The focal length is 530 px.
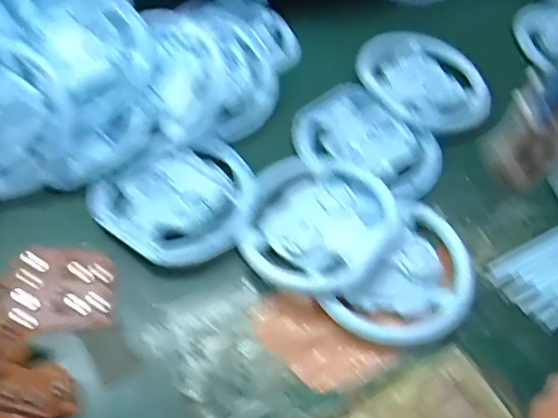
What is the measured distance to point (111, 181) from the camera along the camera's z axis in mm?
356

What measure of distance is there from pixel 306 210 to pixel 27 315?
0.603 feet

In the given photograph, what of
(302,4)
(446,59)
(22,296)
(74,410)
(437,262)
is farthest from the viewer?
(302,4)

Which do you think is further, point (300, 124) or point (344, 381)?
point (300, 124)

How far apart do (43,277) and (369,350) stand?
203 millimetres

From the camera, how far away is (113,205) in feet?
1.141

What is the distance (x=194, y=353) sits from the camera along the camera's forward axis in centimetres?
30.7

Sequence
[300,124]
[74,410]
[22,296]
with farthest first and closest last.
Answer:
[300,124]
[22,296]
[74,410]

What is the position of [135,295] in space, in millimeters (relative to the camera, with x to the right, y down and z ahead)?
(-89, 54, 326)

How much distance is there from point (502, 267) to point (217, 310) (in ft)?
0.627

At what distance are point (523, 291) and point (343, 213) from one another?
128 millimetres

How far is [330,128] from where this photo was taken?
1.339ft

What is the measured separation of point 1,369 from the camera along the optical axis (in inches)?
10.47

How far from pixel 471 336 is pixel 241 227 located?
0.530 feet

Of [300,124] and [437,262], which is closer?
[437,262]

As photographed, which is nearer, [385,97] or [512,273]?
[512,273]

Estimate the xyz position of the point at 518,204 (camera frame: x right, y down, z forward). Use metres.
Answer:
(0.178, -0.003, 0.390)

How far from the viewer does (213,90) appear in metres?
0.388

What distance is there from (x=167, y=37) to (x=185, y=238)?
156 mm

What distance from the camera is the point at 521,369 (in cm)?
32.1

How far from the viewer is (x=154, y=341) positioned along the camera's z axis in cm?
30.9

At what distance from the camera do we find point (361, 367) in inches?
12.29

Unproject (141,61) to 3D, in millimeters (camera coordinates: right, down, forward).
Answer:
(-98, -106, 375)
